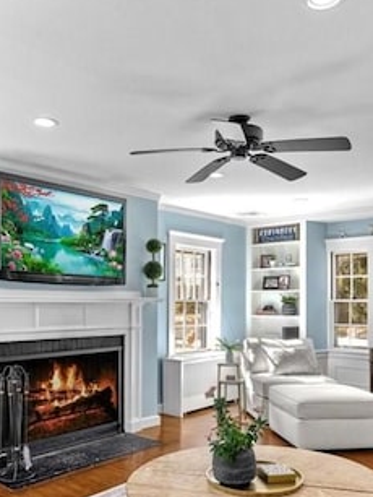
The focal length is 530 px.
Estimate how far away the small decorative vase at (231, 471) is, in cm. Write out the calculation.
Edges: (211, 468), (256, 468)
Real size ≈ 20.3 cm
Apparent size = 256 − 211 = 45 px
Depth = focal length × real size ÷ apparent size = 530 × 20.3 ÷ 45 = 239.1 cm
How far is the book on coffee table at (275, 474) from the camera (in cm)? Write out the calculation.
Edges: (256, 470), (297, 477)
Real size ≈ 19.0 cm
Apparent size = √((297 − 256)² + (477 − 470)²) = 42 px
Depth = focal length × real size ÷ apparent size = 530 × 19.0 ÷ 42 = 239.8 cm
